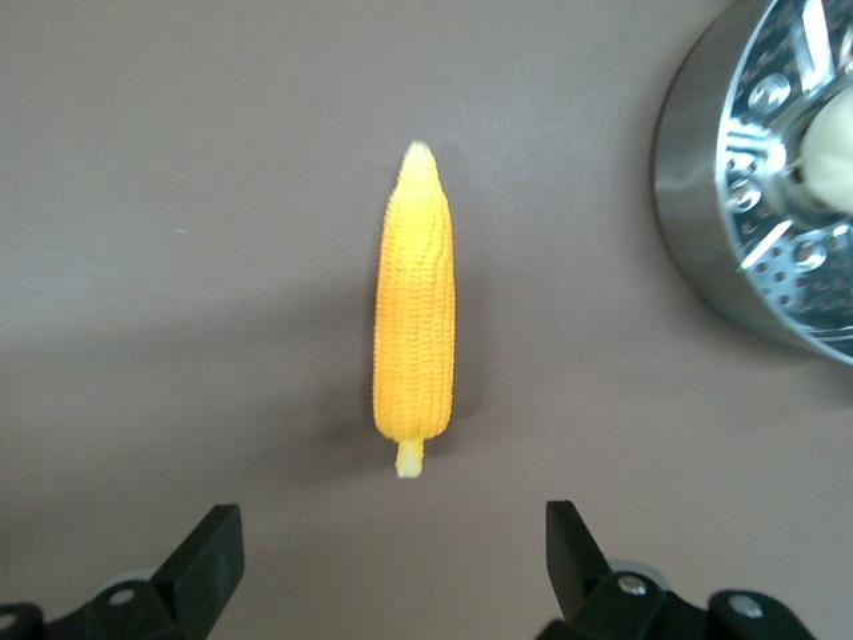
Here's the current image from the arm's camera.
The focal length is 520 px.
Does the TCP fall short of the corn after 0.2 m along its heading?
no
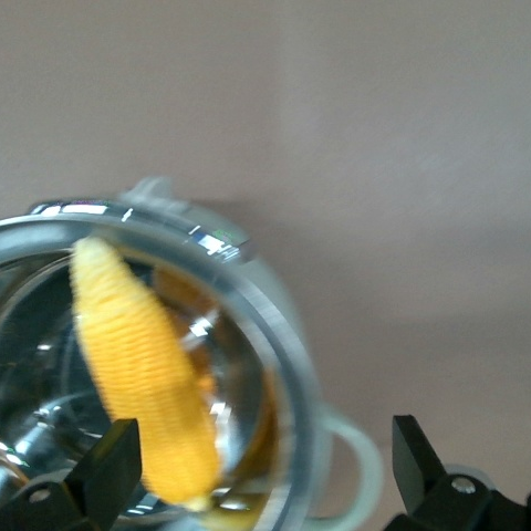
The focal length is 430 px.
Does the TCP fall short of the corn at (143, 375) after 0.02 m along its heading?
yes
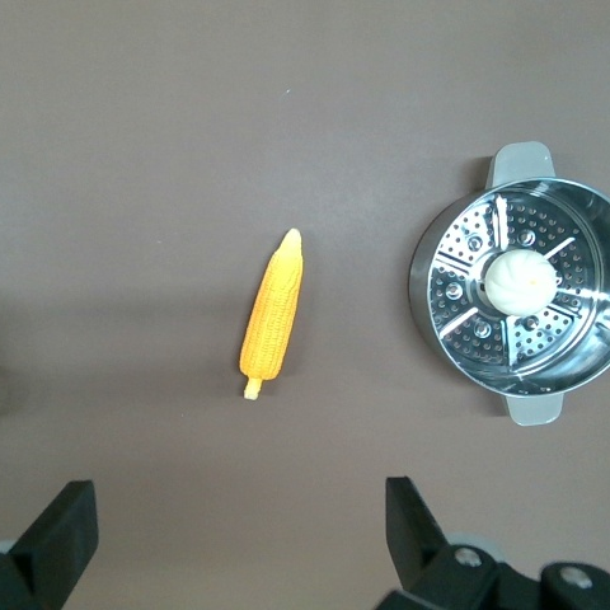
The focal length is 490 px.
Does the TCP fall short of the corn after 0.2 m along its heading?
yes
